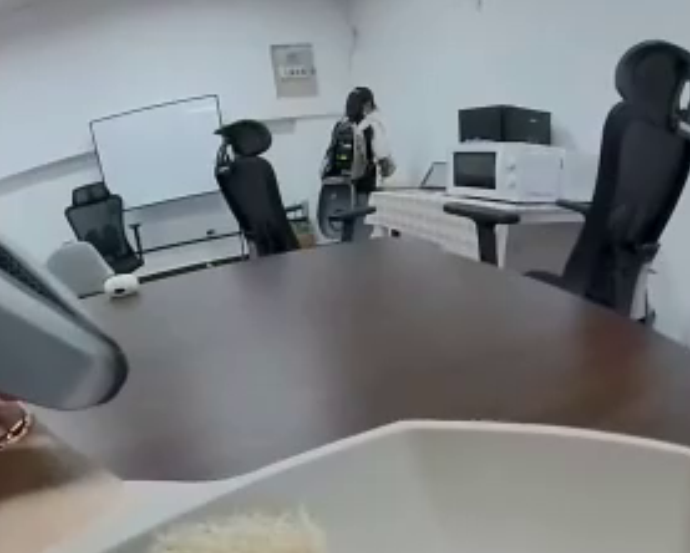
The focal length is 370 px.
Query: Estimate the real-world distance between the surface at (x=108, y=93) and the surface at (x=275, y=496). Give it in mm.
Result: 4208 mm
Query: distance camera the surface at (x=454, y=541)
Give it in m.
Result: 0.125 m
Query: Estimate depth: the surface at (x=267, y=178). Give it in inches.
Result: 64.3 in
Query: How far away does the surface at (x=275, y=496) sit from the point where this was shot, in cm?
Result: 11.0 cm
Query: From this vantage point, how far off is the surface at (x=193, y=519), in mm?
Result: 96 mm
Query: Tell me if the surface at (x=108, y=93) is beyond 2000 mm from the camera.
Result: yes
